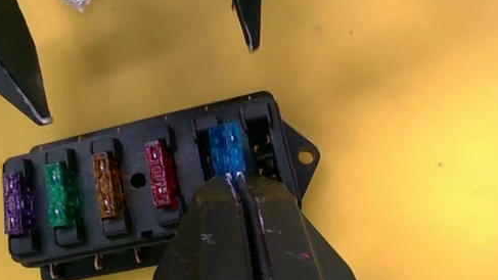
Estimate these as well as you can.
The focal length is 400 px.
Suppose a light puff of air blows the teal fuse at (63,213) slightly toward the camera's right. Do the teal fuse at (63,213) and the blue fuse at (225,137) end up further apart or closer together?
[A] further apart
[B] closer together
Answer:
B
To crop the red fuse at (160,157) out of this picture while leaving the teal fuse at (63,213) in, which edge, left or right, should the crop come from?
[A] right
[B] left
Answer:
A
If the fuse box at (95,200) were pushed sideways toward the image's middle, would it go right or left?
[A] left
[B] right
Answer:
B
